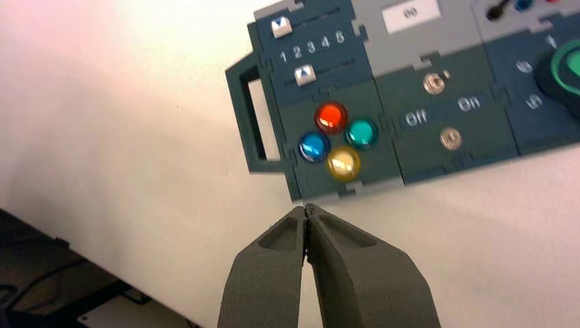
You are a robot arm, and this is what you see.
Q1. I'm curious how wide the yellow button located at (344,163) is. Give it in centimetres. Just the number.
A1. 3.2

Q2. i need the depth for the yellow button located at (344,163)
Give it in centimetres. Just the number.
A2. 27.7

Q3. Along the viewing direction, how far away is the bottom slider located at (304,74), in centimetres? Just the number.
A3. 28.1

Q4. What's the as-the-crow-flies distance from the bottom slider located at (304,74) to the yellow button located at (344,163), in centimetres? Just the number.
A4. 9.4

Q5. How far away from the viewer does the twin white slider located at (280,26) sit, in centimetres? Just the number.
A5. 28.8

